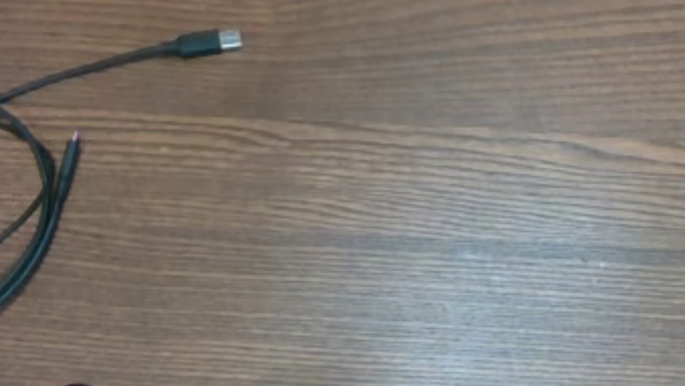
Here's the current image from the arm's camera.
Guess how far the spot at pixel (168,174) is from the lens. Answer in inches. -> 16.1 in
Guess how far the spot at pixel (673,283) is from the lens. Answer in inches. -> 14.7 in
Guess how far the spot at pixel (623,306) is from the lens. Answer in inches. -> 14.6 in
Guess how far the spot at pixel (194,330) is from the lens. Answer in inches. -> 14.9 in
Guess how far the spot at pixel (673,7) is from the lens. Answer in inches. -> 17.2 in
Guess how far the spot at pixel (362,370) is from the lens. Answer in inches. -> 14.4 in
